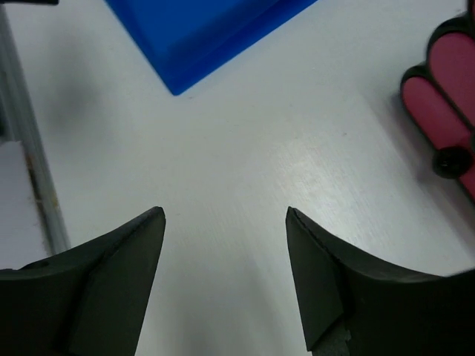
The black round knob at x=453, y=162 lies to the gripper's right.
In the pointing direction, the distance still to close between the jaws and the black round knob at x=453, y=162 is 97 millimetres.
